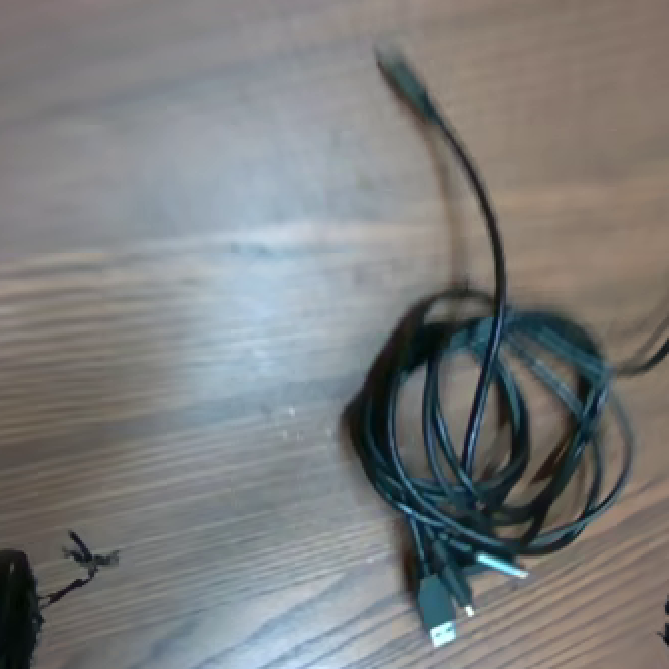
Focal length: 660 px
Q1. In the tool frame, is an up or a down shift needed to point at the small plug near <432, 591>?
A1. Down.

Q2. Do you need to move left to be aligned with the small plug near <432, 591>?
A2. No.

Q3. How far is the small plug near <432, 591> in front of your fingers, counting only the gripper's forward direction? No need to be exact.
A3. 0.16 m.

